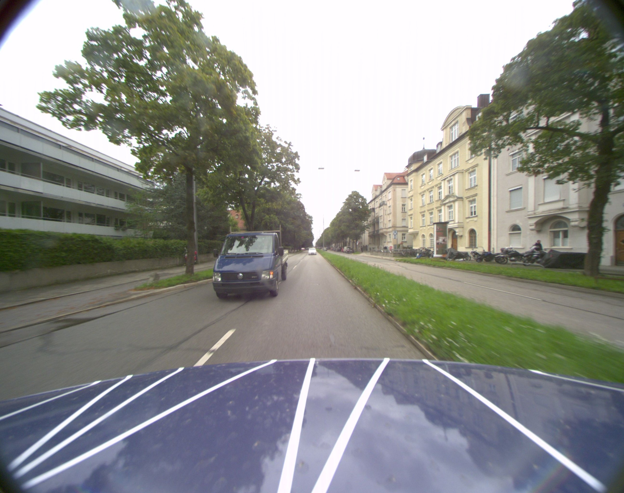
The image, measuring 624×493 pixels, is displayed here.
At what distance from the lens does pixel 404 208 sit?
176 feet

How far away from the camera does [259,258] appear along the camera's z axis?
6894 mm

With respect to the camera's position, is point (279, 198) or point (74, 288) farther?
point (279, 198)

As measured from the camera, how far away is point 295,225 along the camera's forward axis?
5889cm

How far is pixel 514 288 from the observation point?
8834 mm

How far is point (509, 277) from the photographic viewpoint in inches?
426

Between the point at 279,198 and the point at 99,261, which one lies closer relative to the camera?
the point at 99,261

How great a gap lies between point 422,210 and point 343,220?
25.3 meters

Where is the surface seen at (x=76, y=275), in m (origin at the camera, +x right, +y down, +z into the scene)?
(-10.46, 1.18, 9.69)

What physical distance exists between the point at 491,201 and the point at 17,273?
34.5 meters

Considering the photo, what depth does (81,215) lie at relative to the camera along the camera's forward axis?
19.3 metres

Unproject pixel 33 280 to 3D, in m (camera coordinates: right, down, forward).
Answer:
(-10.46, 1.16, 8.18)

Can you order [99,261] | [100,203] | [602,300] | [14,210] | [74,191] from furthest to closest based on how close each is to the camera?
[100,203] > [74,191] > [14,210] > [99,261] > [602,300]

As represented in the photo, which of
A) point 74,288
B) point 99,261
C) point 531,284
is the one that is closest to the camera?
point 74,288

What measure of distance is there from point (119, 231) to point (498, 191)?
38657 millimetres

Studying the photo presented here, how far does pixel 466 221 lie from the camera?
92.0ft

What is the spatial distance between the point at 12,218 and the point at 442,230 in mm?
35765

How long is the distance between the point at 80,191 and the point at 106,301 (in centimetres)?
1754

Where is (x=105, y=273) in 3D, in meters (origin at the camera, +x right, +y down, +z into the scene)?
(-10.41, 1.23, 11.00)

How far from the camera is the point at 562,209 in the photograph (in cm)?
1661

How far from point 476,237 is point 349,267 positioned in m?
22.9

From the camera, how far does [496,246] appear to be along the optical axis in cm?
2334

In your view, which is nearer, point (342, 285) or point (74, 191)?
point (342, 285)
